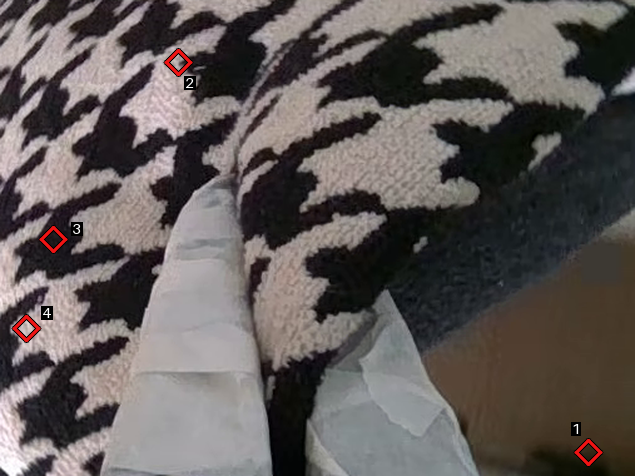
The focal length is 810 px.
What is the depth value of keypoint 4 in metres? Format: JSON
{"result_m": 0.154}
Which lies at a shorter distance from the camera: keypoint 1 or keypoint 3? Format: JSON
{"result": "keypoint 3"}
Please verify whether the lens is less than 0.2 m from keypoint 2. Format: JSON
{"result": true}
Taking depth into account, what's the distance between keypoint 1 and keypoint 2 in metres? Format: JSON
{"result_m": 0.749}
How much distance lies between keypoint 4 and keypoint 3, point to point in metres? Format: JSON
{"result_m": 0.019}
